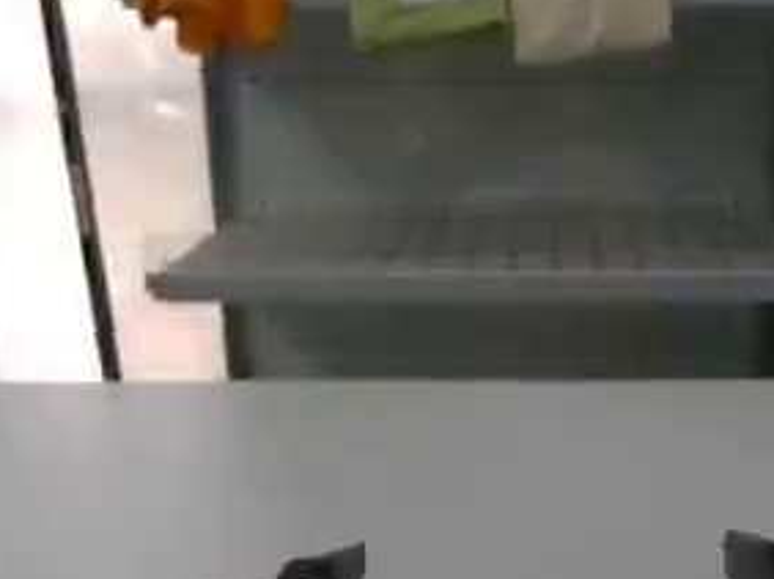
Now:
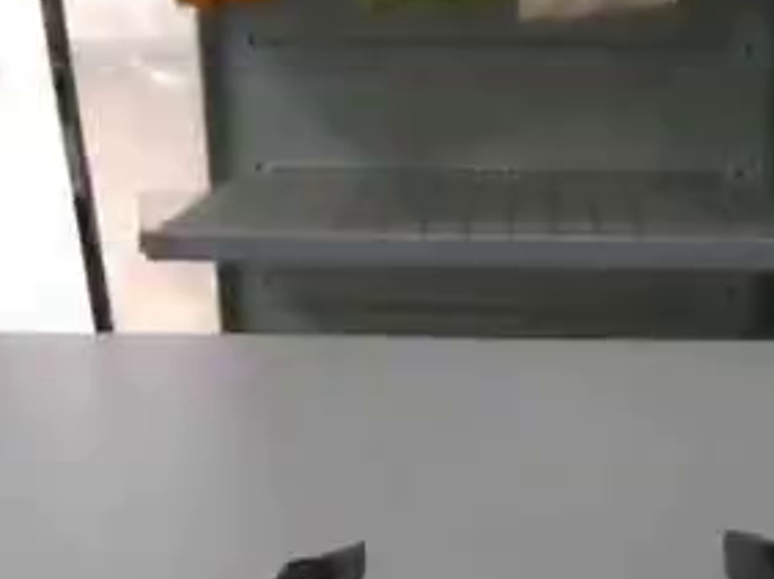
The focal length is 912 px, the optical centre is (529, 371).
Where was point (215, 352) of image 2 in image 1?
[220, 399]
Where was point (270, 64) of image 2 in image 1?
[274, 105]
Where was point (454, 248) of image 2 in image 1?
[455, 284]
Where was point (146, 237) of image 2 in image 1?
[152, 279]
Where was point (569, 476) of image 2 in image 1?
[570, 519]
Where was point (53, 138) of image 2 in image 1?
[60, 180]
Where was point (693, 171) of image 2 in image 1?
[691, 203]
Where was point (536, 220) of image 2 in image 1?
[537, 256]
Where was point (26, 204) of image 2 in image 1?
[32, 245]
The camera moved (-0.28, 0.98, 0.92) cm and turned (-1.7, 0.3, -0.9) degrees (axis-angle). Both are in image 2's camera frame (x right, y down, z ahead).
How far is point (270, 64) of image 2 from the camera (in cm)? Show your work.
Match in image 1: (274, 105)
Lens distortion: small
With the camera's turn undone = (274, 105) rotated by (1.7, -0.3, 0.9) degrees = (271, 71)
Disparity in y = 71 - 64 = 7 px, too small to triangulate
Depth by eye ≈ 146.3 cm
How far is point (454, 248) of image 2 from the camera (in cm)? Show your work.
Match in image 1: (455, 284)
Lens distortion: small
With the camera's turn undone = (455, 284) rotated by (1.7, -0.3, 0.9) degrees = (452, 255)
Disparity in y = 255 - 248 = 7 px, too small to triangulate
Depth by eye ≈ 116.7 cm
